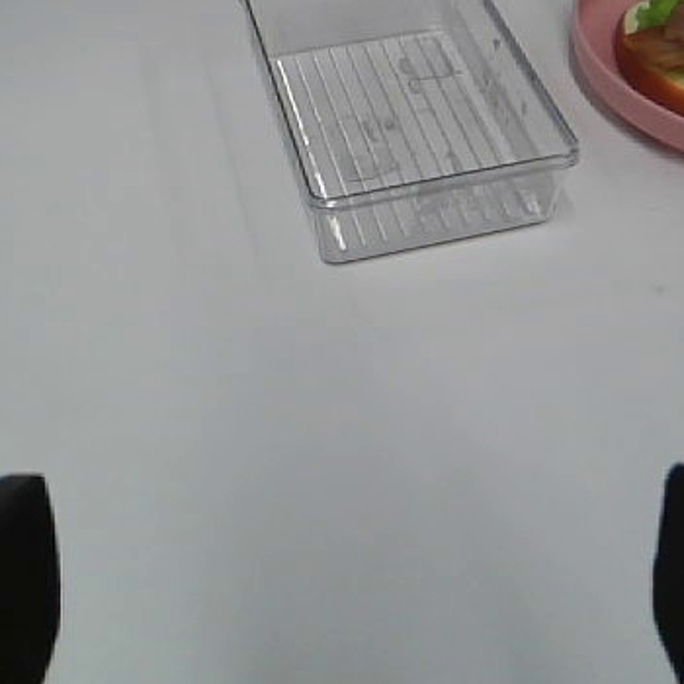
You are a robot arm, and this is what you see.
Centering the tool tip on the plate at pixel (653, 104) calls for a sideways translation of 165 millimetres to the right.
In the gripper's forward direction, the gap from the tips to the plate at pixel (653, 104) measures 410 millimetres.
